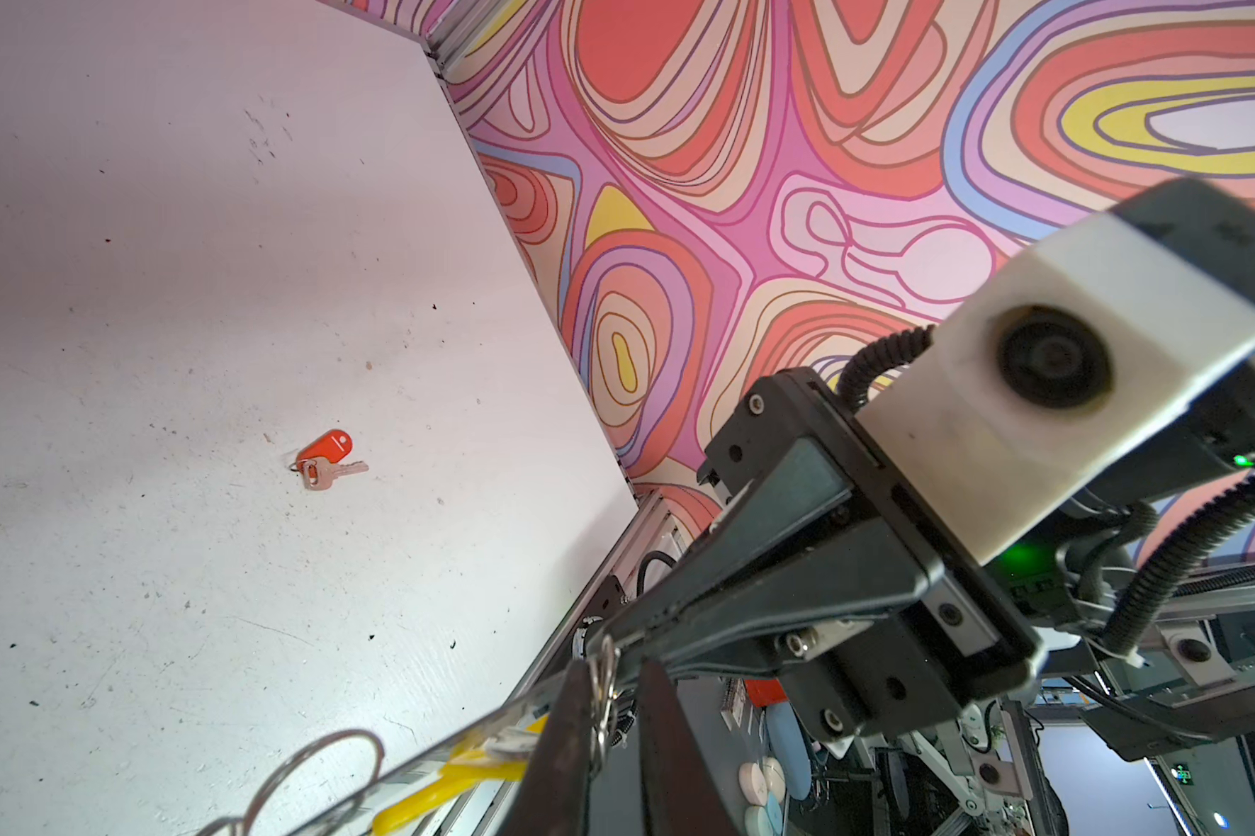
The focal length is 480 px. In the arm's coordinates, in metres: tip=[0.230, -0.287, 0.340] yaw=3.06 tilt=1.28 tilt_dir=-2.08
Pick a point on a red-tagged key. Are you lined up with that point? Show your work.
Red-tagged key: pixel (329, 455)
Spot straight below the gripper: (110, 745)
Offset right in the image: about 0.052 m
Offset up in the image: about 0.188 m
Image right, in the arm's axes = (cos(yaw), sin(yaw)) = (cos(3.06), sin(3.06)) = (-0.997, 0.082)
Image up, in the arm's axes = (-sin(yaw), cos(yaw)) = (-0.082, -0.997)
Move = offset right * image right + offset up * image up = 0.052 * (-0.997, 0.082) + 0.188 * (-0.082, -0.997) = (-0.067, -0.183) m
New position = tip + move = (0.230, -0.287) + (-0.067, -0.183) = (0.163, -0.470) m
Length of the move = sqrt((-0.067)^2 + (-0.183)^2) = 0.195 m
Lined up (within 0.02 m)? 0.195 >= 0.02, so no
